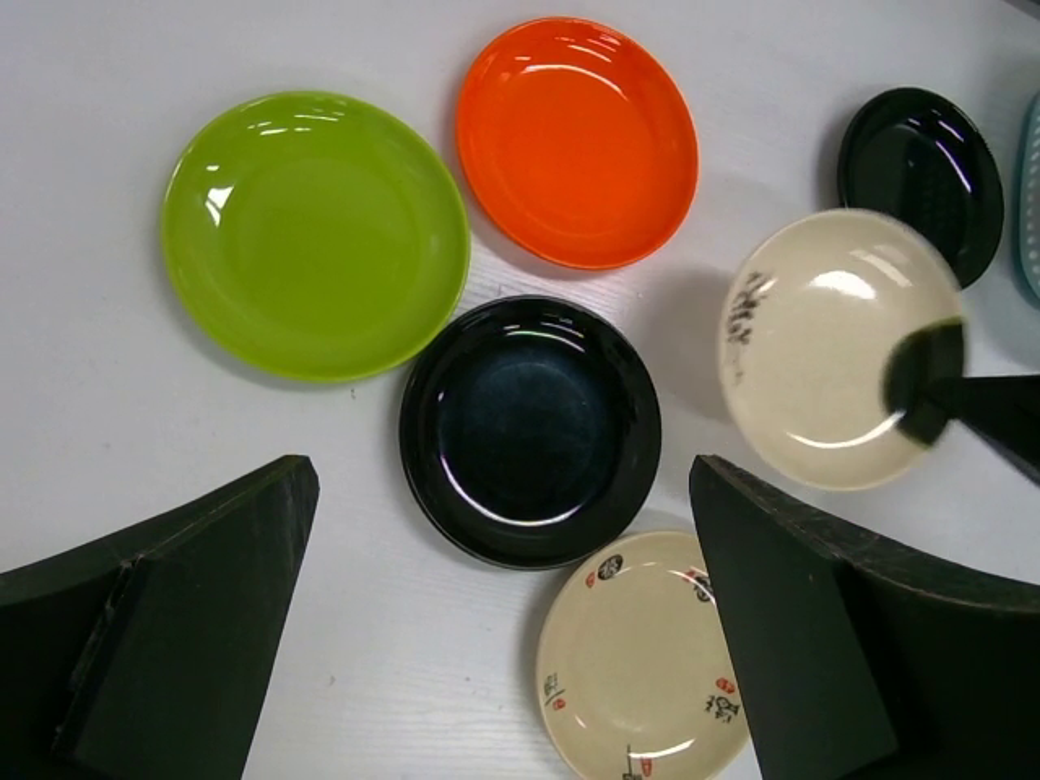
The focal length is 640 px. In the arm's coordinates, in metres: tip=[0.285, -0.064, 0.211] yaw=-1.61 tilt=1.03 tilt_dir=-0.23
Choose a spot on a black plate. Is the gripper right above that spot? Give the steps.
Black plate: pixel (528, 431)
Spot straight below the gripper: (406, 469)
Error right in the picture: about 0.068 m
Error up in the picture: about 0.021 m
Picture right, in the arm's axes = (cos(yaw), sin(yaw)) = (cos(-1.61), sin(-1.61)) = (-0.039, -0.999)
Picture up, in the arm's axes = (-sin(yaw), cos(yaw)) = (0.999, -0.039)
Move = error right * picture right + error up * picture up = 0.068 * (-0.039, -0.999) + 0.021 * (0.999, -0.039) = (0.018, -0.069) m
New position = tip + move = (0.285, -0.064) + (0.018, -0.069) = (0.303, -0.133) m
Distance to move = sqrt(0.018^2 + (-0.069)^2) = 0.071 m
Lined up (within 0.02 m)? 0.071 >= 0.02, so no
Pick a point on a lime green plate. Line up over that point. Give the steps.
Lime green plate: pixel (316, 234)
Spot straight below the gripper: (406, 469)
Error right in the picture: about -0.048 m
Error up in the picture: about 0.121 m
Picture right, in the arm's axes = (cos(yaw), sin(yaw)) = (cos(-1.61), sin(-1.61)) = (-0.039, -0.999)
Picture up, in the arm's axes = (-sin(yaw), cos(yaw)) = (0.999, -0.039)
Move = error right * picture right + error up * picture up = -0.048 * (-0.039, -0.999) + 0.121 * (0.999, -0.039) = (0.123, 0.043) m
New position = tip + move = (0.285, -0.064) + (0.123, 0.043) = (0.408, -0.021) m
Distance to move = sqrt(0.123^2 + 0.043^2) = 0.130 m
Already lined up (within 0.02 m)? 0.130 >= 0.02, so no
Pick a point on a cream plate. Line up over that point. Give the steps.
Cream plate: pixel (832, 296)
Spot straight below the gripper: (406, 469)
Error right in the picture: about 0.226 m
Error up in the picture: about 0.093 m
Picture right, in the arm's axes = (cos(yaw), sin(yaw)) = (cos(-1.61), sin(-1.61)) = (-0.039, -0.999)
Picture up, in the arm's axes = (-sin(yaw), cos(yaw)) = (0.999, -0.039)
Move = error right * picture right + error up * picture up = 0.226 * (-0.039, -0.999) + 0.093 * (0.999, -0.039) = (0.084, -0.229) m
New position = tip + move = (0.285, -0.064) + (0.084, -0.229) = (0.369, -0.293) m
Distance to move = sqrt(0.084^2 + (-0.229)^2) = 0.244 m
Already lined up (within 0.02 m)? 0.244 >= 0.02, so no
